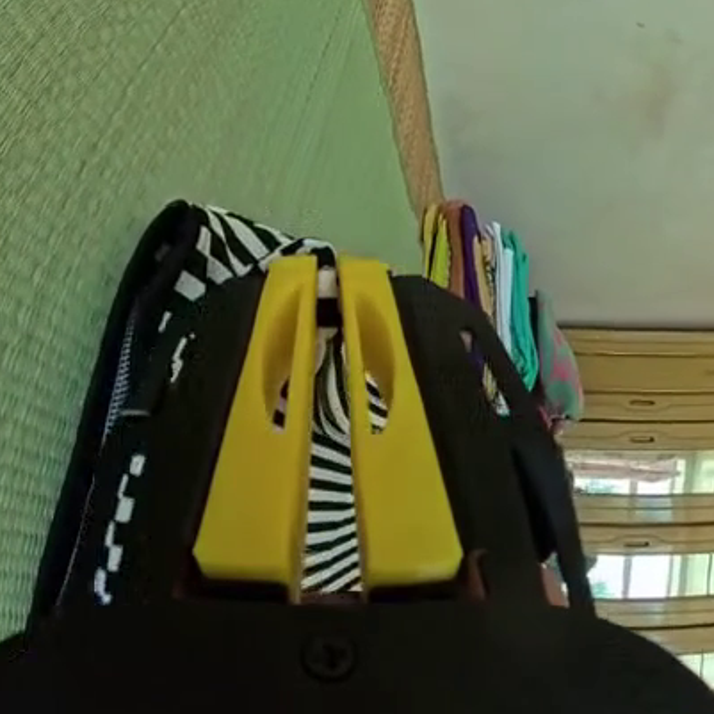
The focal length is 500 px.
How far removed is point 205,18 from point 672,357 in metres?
2.205

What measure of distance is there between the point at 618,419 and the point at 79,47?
2.141m

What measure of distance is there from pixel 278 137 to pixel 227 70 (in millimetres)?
87

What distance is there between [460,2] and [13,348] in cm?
94.5

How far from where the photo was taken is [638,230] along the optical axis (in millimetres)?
1370

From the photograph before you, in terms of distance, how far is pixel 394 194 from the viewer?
2.560ft

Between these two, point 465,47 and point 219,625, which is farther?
point 465,47

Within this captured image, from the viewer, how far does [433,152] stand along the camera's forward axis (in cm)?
113.4

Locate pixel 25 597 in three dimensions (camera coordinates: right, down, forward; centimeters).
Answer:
(-14.8, 11.6, 18.6)

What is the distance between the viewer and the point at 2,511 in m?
0.178

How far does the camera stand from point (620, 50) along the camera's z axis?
792 millimetres

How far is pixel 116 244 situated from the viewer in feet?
0.771

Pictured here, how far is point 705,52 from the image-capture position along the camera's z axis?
737 mm

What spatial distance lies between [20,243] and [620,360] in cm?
219.9

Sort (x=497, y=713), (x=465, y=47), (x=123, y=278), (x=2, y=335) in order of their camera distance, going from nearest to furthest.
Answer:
(x=497, y=713) → (x=2, y=335) → (x=123, y=278) → (x=465, y=47)

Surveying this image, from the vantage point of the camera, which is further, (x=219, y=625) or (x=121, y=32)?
(x=121, y=32)

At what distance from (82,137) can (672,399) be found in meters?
2.212

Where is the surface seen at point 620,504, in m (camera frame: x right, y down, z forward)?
(1.067, 0.625, 1.857)

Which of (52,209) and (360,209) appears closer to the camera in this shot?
(52,209)

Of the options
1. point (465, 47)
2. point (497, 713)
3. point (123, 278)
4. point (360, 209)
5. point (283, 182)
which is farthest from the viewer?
point (465, 47)

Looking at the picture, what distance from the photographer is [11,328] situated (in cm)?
18.0

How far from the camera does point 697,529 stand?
1.727m

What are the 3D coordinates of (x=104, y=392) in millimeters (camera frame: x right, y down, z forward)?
(-117, 19, 215)
